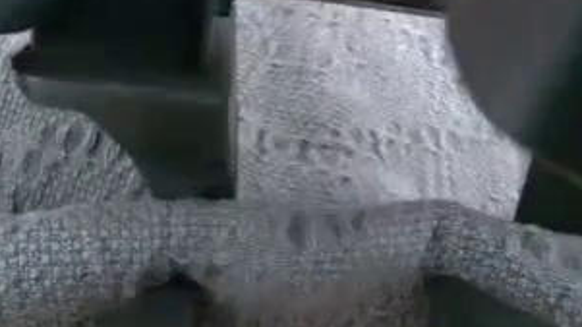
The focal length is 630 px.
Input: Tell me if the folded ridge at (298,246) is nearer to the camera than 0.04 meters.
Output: nope
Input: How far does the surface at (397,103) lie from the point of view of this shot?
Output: 0.160 meters
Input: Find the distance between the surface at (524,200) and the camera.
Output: 0.132 meters
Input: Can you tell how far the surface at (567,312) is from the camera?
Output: 0.104 meters
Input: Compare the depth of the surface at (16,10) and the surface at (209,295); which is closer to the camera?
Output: the surface at (16,10)
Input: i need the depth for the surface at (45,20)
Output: 0.083 meters
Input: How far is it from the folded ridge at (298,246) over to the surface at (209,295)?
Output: 0.017 meters
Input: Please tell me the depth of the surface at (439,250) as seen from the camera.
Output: 0.109 meters
